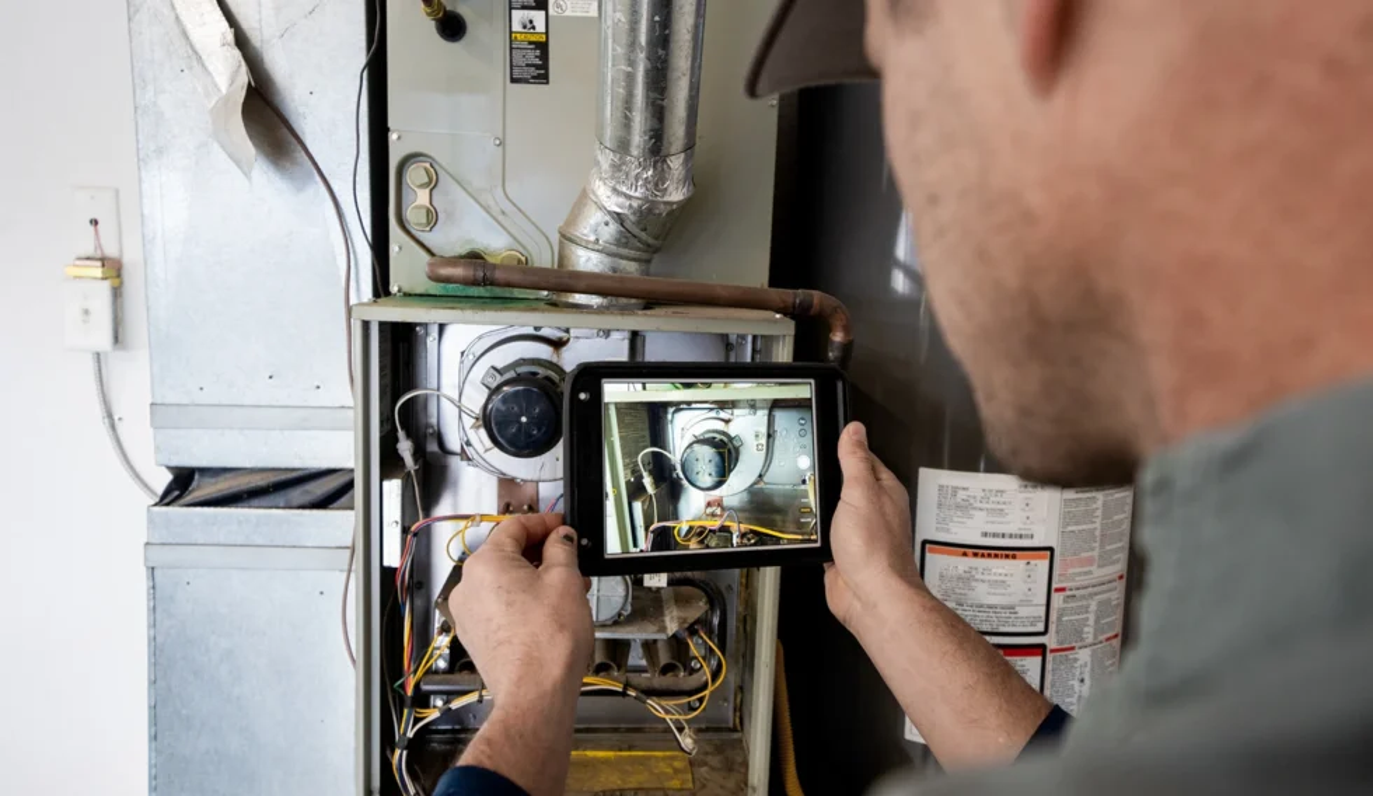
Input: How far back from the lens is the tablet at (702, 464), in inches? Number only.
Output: 32.4
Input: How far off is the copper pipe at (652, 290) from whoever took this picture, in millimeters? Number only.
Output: 850
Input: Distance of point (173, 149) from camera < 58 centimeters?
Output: No.
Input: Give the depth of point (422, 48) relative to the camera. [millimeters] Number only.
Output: 940
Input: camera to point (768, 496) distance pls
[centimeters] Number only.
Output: 81.9
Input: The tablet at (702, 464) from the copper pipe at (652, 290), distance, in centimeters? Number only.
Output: 16.0
